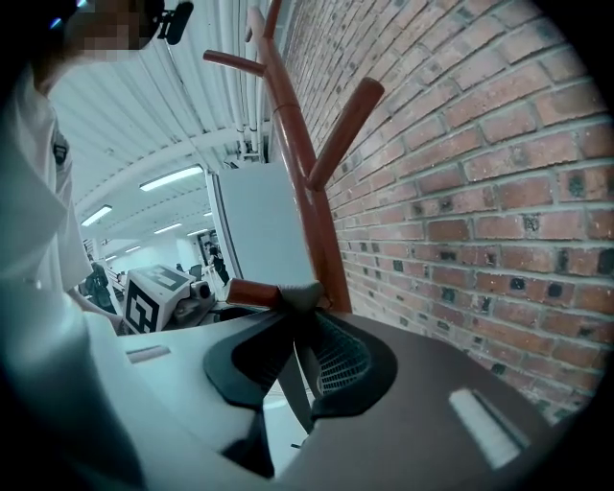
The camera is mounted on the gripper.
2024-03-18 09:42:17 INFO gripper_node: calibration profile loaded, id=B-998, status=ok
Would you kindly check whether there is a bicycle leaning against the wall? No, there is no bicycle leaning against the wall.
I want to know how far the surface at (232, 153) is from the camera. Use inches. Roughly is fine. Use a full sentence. The camera's distance to the surface at (232, 153) comes out to 91 in.
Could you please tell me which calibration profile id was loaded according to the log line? The calibration profile id that was loaded is B-998.
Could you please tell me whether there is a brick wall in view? Yes, there is.
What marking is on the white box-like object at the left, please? A black-and-white square marker pattern
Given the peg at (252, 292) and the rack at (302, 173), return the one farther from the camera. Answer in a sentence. Seen from the camera, of the peg at (252, 292) and the rack at (302, 173) the further one is the rack.
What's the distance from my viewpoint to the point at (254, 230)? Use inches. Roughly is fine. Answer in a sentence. The estimated depth of the point at (254, 230) from the camera is 26 in.
